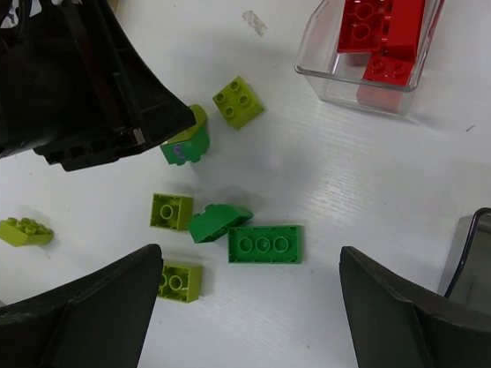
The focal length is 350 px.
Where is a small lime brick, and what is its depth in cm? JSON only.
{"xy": [238, 103], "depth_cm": 29.7}
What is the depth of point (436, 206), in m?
0.258
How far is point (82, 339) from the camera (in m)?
0.086
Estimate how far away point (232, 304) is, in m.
0.312
